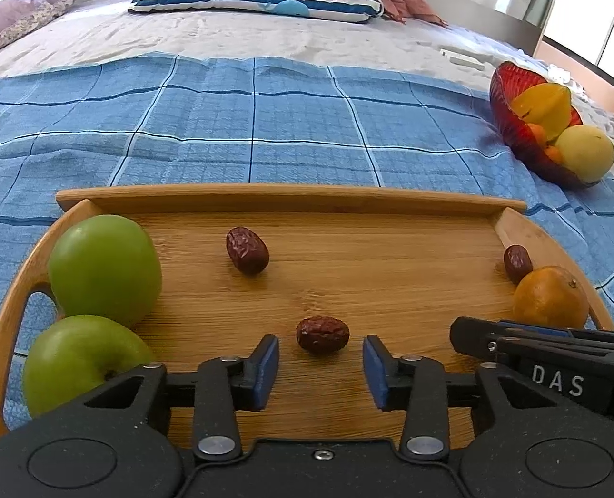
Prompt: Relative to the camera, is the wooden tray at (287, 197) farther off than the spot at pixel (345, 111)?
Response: Nope

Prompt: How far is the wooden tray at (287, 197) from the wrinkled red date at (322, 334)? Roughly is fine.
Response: 10 centimetres

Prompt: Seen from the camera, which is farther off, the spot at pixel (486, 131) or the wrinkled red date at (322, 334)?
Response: The spot at pixel (486, 131)

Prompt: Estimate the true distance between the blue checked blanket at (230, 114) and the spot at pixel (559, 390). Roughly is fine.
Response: 34 centimetres

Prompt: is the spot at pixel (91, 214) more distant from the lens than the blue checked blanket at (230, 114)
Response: Nope

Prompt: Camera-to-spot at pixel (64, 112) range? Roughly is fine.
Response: 31 centimetres

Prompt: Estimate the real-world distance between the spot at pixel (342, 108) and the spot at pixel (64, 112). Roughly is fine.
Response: 32 centimetres

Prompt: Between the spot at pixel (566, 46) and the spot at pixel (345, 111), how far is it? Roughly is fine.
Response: 143 centimetres

